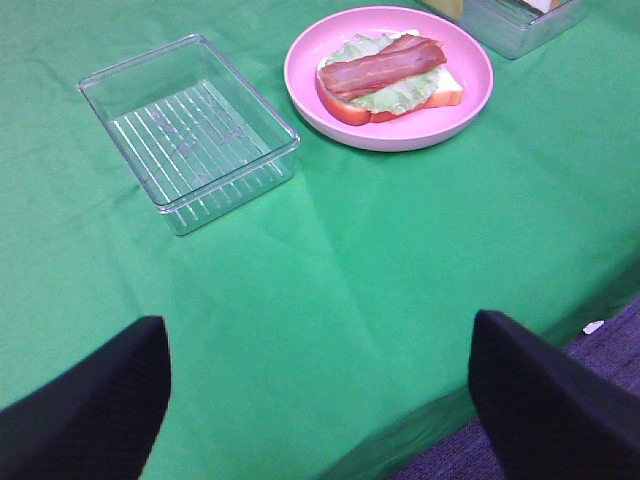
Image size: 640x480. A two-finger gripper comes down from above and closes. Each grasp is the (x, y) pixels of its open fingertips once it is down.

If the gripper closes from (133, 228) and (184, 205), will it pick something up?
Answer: No

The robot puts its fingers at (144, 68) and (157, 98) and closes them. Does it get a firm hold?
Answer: Yes

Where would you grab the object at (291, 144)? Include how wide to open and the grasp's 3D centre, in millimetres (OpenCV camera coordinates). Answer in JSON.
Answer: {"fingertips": [[234, 130], [280, 104]], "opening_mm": 56, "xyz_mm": [-58, -99, 483]}

